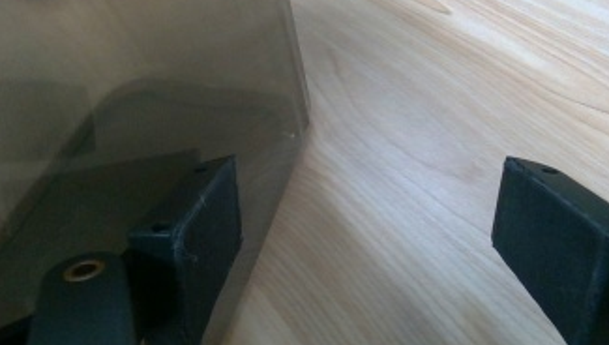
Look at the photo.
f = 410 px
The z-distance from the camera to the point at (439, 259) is 5.3in.
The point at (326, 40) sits 8.2in from the camera.
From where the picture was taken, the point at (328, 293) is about 5.5in away.
